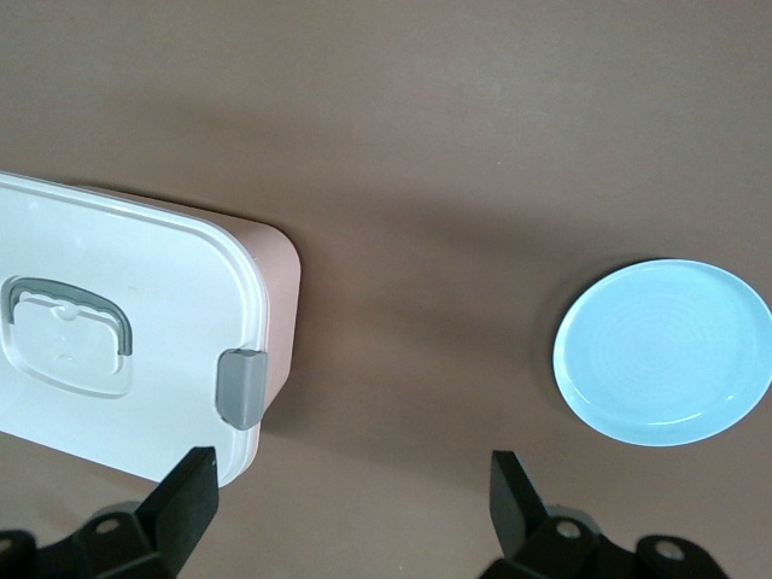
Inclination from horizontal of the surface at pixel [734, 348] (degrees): 10
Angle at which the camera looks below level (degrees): 69
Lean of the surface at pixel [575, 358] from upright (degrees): 79
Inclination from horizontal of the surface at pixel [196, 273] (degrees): 1
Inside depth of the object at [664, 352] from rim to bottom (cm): 1.2
